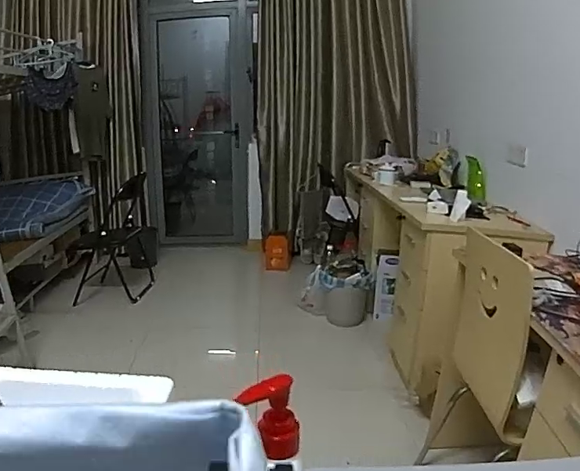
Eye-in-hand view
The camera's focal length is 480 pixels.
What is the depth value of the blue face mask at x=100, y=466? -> 11 cm.
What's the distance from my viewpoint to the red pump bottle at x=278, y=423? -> 27 cm.
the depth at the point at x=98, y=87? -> 330 cm.
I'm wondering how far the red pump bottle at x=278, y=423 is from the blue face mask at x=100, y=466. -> 18 cm.
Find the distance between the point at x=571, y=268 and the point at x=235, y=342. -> 162 cm.
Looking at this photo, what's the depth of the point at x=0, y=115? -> 345 cm.
